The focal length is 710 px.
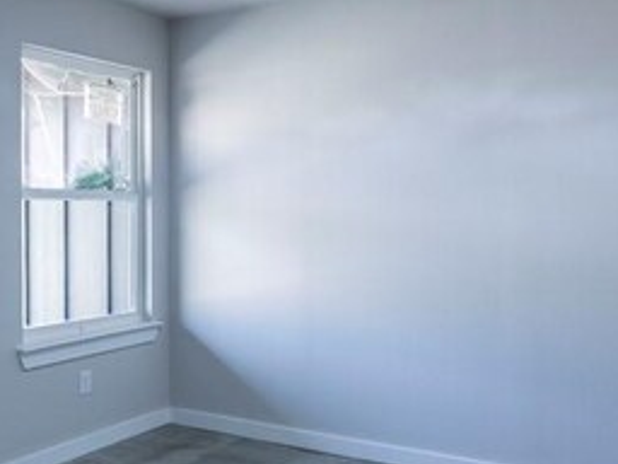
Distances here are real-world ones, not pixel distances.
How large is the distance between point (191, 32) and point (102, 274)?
1544 mm

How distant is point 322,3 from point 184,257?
1.72 m

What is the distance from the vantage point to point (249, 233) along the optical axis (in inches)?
163

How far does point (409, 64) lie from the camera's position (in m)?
3.59

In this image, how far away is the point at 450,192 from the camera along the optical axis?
11.5ft

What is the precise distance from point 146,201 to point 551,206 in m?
2.37

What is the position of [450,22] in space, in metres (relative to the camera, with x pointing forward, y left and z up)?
(3.47, -0.70, 1.04)

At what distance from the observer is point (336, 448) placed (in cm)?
386

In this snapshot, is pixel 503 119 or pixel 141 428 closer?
pixel 503 119

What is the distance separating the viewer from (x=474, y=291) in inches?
136

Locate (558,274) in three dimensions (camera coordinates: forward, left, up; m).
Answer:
(3.24, -1.15, -0.19)

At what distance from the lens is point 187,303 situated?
4.38m

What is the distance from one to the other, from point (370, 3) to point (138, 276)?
211 centimetres

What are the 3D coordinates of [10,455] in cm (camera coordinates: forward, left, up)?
(352, 144, -108)

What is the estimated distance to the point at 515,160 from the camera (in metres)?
3.33

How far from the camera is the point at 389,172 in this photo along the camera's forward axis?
3678 mm

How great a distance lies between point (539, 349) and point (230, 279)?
1808 millimetres

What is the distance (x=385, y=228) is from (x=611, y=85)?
4.22 feet

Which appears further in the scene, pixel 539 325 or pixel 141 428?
pixel 141 428

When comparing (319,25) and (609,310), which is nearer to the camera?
(609,310)

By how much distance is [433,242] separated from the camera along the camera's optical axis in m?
3.56
